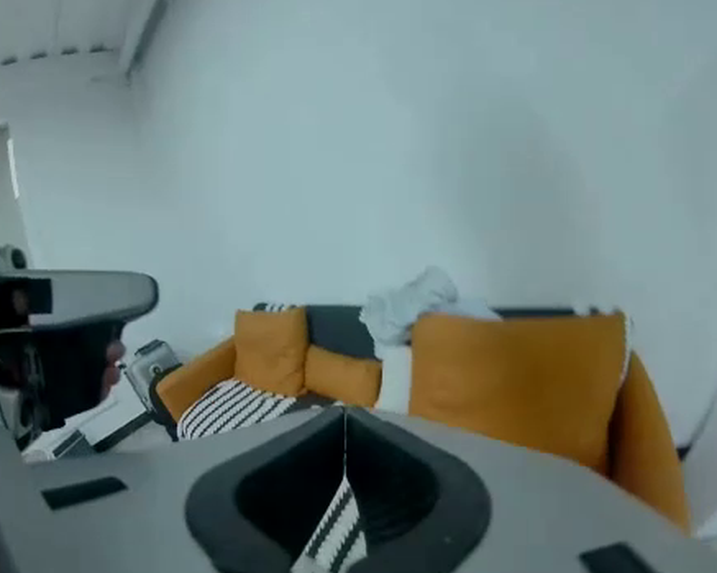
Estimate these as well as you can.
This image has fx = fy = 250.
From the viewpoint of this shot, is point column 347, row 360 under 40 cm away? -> No
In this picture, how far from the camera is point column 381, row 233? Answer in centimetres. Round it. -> 78
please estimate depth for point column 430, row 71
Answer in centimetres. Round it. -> 52
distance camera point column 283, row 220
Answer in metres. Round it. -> 0.99
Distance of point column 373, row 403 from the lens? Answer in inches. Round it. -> 31
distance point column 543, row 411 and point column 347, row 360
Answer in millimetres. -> 633
